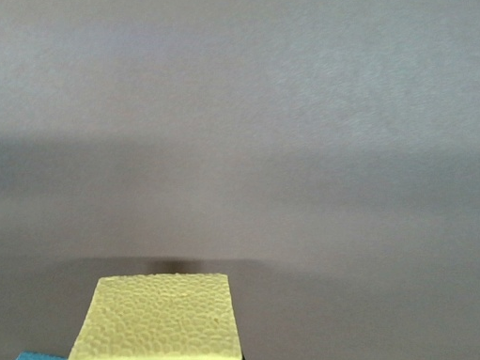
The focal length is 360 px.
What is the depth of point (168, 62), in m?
0.179
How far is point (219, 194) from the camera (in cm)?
19.3
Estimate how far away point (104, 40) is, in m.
0.177
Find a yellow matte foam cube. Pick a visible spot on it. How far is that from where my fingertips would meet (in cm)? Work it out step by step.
Where the fingertips would meet: pixel (162, 346), depth ≈ 16.4 cm
Yellow matte foam cube: pixel (156, 358), depth ≈ 11.9 cm
Ahead = object depth - fingertip depth = 11.9 - 16.4 = -4.5 cm
Right of the fingertips ≈ 0.1 cm
Down from the fingertips ≈ -1.2 cm
Distance = √(ahead² + right² + down²) = √((-4.5)² + 0.1² + (-1.2)²) = 4.7 cm
